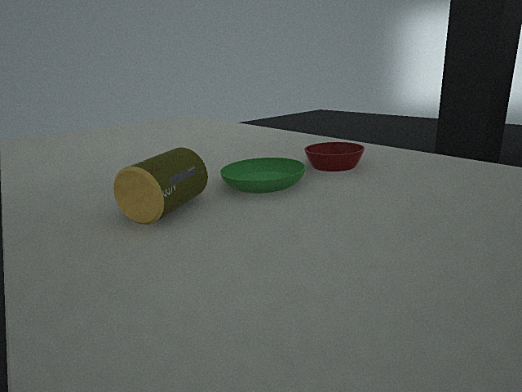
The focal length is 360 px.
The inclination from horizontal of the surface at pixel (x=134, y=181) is 90 deg.
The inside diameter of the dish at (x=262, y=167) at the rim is 130 mm.
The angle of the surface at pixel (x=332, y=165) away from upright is 27 deg.
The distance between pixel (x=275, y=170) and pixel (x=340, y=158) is 111 mm.
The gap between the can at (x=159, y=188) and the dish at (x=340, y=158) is 192 mm.
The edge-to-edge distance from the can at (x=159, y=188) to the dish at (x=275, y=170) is 30 mm.
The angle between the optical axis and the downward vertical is 70 deg.
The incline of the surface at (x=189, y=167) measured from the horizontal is 59 deg.
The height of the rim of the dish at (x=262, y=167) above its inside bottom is 21 mm.
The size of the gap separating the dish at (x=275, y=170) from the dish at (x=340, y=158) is 31 mm.
